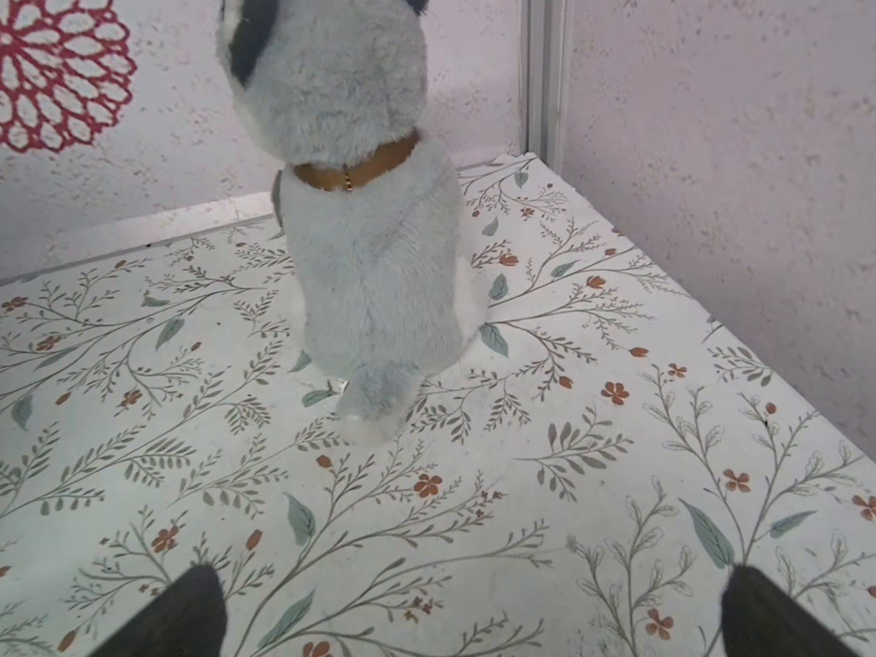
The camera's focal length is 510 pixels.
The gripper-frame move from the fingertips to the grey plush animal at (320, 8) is 77 mm left, 97 mm up and 217 mm forward.
